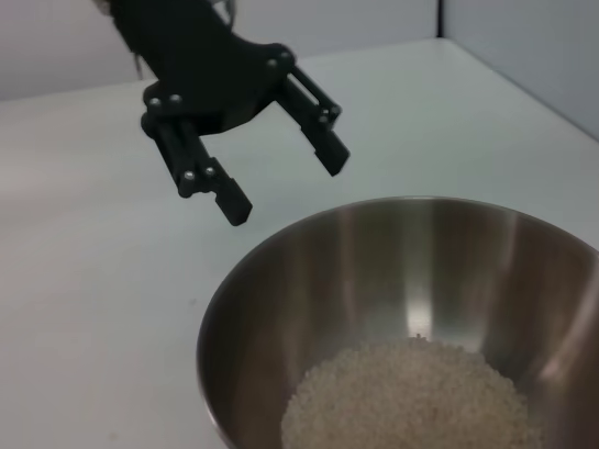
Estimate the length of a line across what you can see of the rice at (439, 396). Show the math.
Real size ≈ 13.2 cm
Edge pixels: (291, 396), (523, 396)
Apparent size = 523 - 291 = 232 px
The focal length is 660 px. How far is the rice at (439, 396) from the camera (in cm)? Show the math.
Depth = focal length · real size / apparent size = 660 · 13.2 / 232 = 37.6 cm
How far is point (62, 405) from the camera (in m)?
0.400
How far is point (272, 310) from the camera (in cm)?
37.7
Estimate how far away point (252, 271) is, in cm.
36.8
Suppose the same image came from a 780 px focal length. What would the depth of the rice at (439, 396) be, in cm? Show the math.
Depth = focal length · real size / apparent size = 780 · 13.2 / 232 = 44.4 cm
